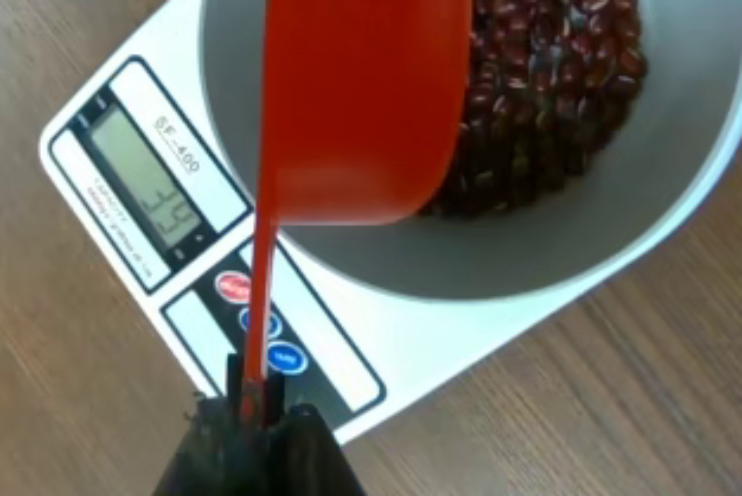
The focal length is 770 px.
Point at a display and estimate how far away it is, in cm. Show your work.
Location: (133, 162)
Edges: (102, 117), (181, 235)
Size in the image = √((181 - 102)² + (235 - 117)²) = 142 px
Physical size ≈ 5.1 cm
Depth = focal length × physical size / size in the image = 770 × 5.1 / 142 = 27.7 cm
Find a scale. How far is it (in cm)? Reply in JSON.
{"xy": [371, 345], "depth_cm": 24.6}
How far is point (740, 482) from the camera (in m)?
0.236
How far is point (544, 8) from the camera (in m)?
0.200
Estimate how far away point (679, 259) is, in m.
0.237
